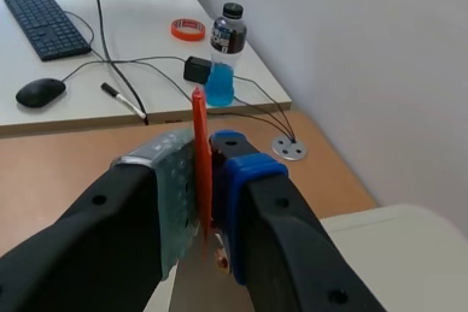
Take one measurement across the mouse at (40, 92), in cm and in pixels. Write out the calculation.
Physical span ≈ 9.2 cm
Edges: (19, 103), (61, 82)
Span in the image = √((61 - 19)² + (103 - 82)²) = 47 px
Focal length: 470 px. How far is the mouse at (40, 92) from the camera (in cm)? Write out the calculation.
Depth = focal length · physical span / span in the image = 470 · 9.2 / 47 = 92.0 cm
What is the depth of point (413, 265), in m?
0.502
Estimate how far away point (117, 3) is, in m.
1.310
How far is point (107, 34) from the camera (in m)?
1.168
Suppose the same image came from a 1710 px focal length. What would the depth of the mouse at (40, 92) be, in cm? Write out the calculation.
Depth = focal length · physical span / span in the image = 1710 · 9.2 / 47 = 334.7 cm
